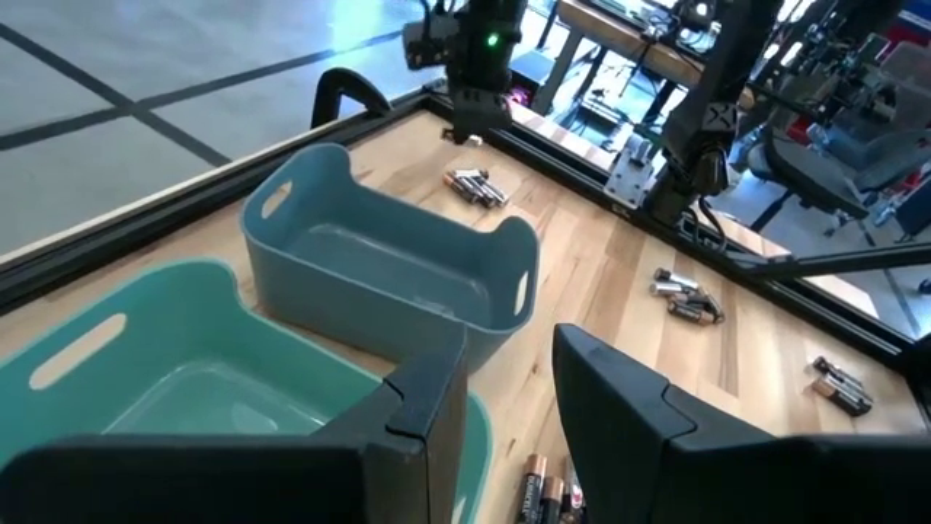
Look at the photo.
Q: how far to strafe and how far to raise or lower to aim at the teal bin at (176, 393)
No need to be exact.
A: Shift it 0.19 m left and 0.11 m down.
Q: remaining gripper advance to the teal bin at (176, 393)? No need to be exact.
A: The teal bin at (176, 393): 0.14 m.
